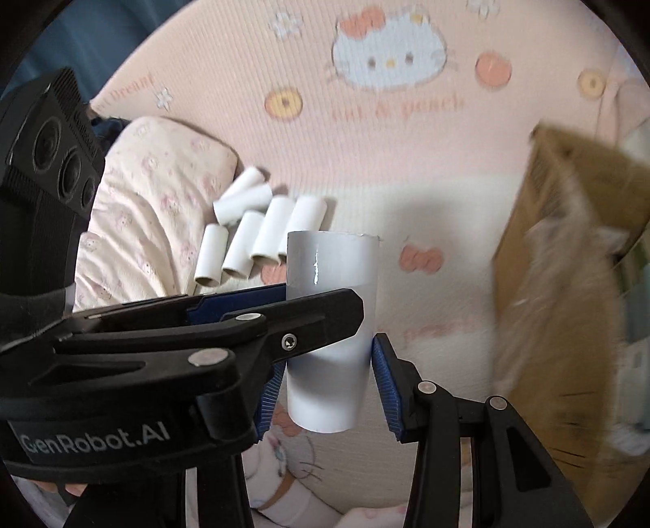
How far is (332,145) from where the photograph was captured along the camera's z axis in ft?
1.283

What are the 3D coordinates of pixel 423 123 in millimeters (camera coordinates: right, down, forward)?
(160, -246, 332)

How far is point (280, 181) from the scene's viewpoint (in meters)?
0.436

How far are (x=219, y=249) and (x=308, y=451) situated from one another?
321 mm

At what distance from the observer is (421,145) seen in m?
0.352

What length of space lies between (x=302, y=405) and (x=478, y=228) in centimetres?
30.6

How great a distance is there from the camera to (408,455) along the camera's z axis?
0.647 feet

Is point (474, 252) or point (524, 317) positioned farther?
point (474, 252)

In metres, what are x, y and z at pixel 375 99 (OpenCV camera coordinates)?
(0.080, -0.282, 0.326)

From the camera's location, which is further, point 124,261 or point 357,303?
point 124,261

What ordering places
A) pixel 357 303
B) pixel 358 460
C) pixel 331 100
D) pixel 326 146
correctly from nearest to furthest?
pixel 357 303 → pixel 358 460 → pixel 331 100 → pixel 326 146

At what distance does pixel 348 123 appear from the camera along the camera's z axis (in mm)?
363

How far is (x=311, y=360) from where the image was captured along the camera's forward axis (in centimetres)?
10.5

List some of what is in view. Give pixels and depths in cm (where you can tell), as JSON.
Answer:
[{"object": "loose rolls", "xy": [260, 228], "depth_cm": 36.0}, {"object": "patterned pillow", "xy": [154, 203], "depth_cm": 35.5}, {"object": "box", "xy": [569, 244]}]

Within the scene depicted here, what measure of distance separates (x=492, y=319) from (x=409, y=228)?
161 mm

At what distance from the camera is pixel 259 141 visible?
414 millimetres

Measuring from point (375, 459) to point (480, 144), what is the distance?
473 mm

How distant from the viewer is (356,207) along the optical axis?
36.2 centimetres
